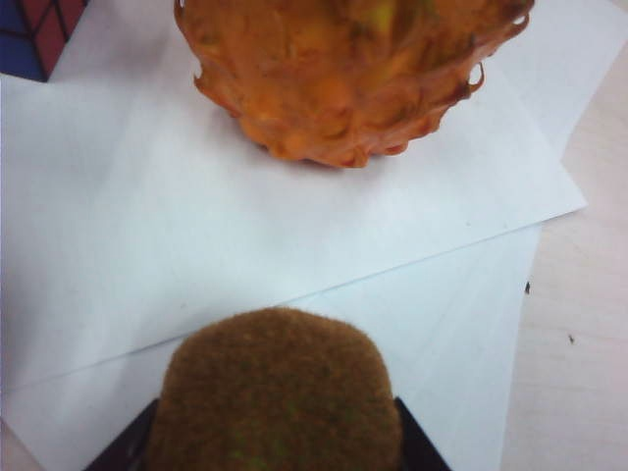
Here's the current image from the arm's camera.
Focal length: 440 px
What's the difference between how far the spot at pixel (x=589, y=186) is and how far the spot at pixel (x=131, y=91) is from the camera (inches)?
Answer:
Approximately 2 inches.
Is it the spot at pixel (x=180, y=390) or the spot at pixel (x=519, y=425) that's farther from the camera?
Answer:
The spot at pixel (x=519, y=425) is the more distant one.
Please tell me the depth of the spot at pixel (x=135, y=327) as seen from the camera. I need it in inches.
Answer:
5 inches.
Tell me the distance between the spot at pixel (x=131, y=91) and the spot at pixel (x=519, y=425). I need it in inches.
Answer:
About 7 inches.
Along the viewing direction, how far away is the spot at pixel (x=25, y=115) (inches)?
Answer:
Somewhere near 6 inches.
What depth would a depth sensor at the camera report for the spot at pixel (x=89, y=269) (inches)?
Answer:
The depth is 5 inches.
